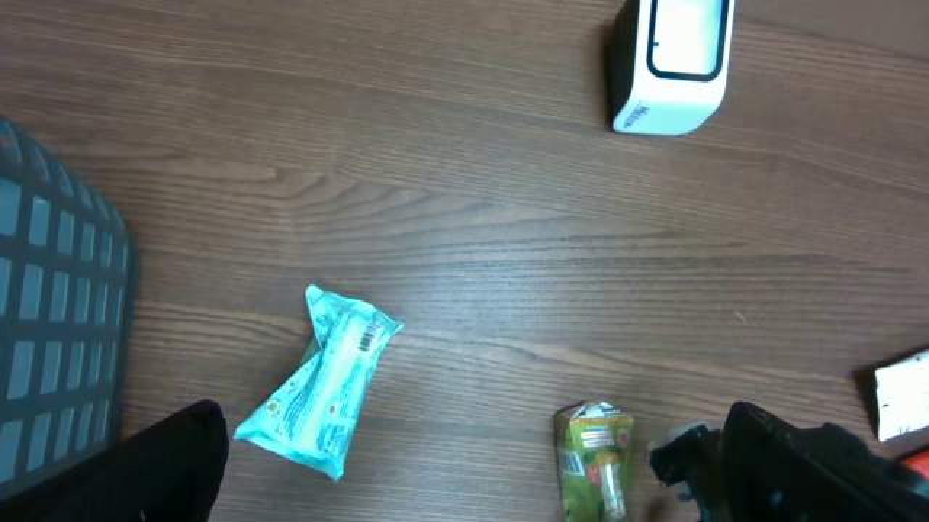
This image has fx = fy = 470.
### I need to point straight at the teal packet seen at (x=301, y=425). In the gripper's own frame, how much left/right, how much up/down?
To center the teal packet seen at (x=301, y=425) on the tool axis, the gripper moves 4.6 in left and 7.1 in down.

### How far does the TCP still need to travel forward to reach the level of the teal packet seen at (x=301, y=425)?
The teal packet seen at (x=301, y=425) is 7.0 in ahead.

